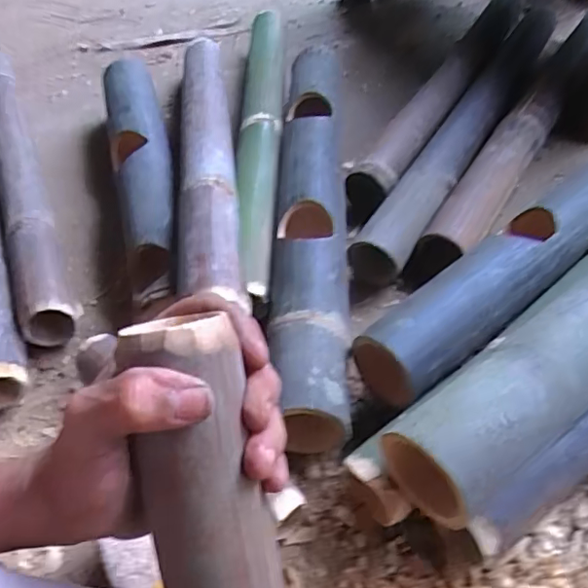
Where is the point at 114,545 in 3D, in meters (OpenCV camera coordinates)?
(-0.131, 0.184, 0.416)

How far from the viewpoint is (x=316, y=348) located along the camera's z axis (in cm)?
48.8

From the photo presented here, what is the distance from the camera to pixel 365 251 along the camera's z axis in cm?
59.6

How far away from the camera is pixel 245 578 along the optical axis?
23.2 cm

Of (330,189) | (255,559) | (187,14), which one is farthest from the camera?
(187,14)

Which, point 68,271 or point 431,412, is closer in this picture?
point 431,412

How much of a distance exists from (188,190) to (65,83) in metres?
0.57

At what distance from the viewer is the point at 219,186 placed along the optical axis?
58.0 cm

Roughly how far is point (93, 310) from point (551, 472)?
1.586ft

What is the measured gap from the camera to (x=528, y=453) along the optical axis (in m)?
0.38

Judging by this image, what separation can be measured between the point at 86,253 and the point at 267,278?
24.7cm

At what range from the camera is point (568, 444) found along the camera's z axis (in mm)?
433

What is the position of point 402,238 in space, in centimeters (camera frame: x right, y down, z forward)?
(11.5, -5.9, 60.1)

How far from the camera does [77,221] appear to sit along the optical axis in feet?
2.35

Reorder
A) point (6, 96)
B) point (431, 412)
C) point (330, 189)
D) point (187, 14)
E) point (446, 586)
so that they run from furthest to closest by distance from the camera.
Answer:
point (187, 14) > point (6, 96) > point (330, 189) > point (446, 586) > point (431, 412)

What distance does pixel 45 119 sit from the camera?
90.1 centimetres

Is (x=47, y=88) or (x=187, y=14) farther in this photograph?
(x=187, y=14)

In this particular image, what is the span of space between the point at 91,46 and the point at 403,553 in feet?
3.48

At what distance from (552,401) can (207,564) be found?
265 millimetres

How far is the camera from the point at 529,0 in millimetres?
886

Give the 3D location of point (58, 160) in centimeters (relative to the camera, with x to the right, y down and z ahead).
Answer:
(-34.8, -19.8, 84.0)

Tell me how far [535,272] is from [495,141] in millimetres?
209
